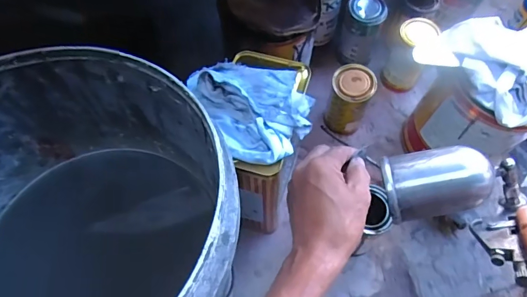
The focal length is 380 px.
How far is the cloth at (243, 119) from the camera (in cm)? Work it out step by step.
Edge pixels: (198, 99), (314, 99)
Actual span ≈ 14.3 cm
Apparent span = 314 − 198 = 116 px
Distance from the camera = focal length × actual span ÷ apparent span = 380 × 14.3 ÷ 116 = 46.8 cm
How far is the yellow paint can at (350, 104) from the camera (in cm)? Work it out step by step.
Edge pixels: (363, 65), (331, 130)
Actual span ≈ 13.3 cm
Apparent span = √((363 − 331)² + (130 − 65)²) = 72 px
Distance from the camera = focal length × actual span ÷ apparent span = 380 × 13.3 ÷ 72 = 70.2 cm
